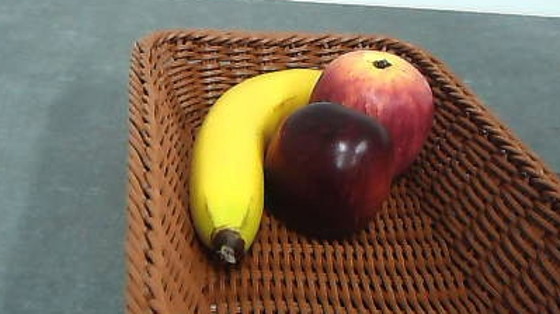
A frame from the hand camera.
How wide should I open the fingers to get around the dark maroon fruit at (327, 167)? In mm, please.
roughly 60 mm
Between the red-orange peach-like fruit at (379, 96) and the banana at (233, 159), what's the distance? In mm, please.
roughly 89 mm
